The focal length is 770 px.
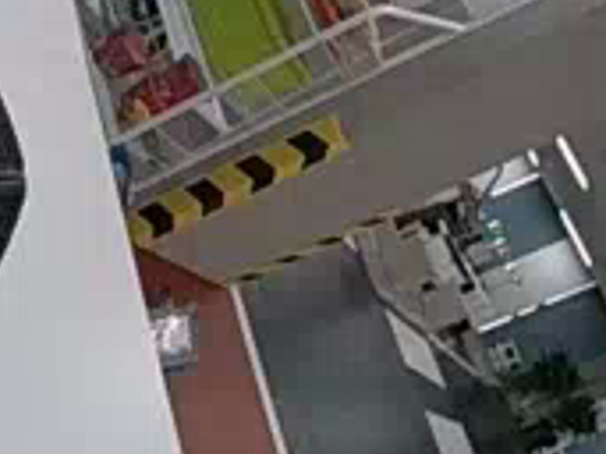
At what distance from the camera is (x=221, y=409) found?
9.408 ft

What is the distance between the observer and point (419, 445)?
5.799 metres

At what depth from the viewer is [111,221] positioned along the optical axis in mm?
622

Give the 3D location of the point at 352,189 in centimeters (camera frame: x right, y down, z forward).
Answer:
(17.6, -13.8, 279.6)

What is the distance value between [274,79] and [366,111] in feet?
2.090

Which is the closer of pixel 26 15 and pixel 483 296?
pixel 26 15

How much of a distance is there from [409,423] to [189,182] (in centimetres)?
379.7

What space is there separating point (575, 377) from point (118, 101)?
8698 millimetres

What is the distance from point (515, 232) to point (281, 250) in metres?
6.461

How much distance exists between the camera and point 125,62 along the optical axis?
6.262 ft

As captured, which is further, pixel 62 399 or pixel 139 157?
pixel 139 157

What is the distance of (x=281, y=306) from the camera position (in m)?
4.093

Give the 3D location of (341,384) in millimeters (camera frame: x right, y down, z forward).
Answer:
(219, 906, 4535)

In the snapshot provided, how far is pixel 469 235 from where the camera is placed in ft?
29.164

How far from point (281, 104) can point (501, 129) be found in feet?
3.601

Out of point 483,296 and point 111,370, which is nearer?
point 111,370

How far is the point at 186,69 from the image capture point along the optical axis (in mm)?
1912

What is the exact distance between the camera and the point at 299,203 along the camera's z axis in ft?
9.065

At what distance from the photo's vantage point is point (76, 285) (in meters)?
0.534

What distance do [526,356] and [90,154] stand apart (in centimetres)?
954.6

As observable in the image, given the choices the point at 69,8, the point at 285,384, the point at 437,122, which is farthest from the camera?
the point at 285,384

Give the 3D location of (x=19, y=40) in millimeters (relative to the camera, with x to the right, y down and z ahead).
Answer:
(-229, -150, 604)

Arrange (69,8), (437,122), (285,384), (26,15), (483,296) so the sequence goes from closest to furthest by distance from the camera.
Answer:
(26,15) < (69,8) < (437,122) < (285,384) < (483,296)
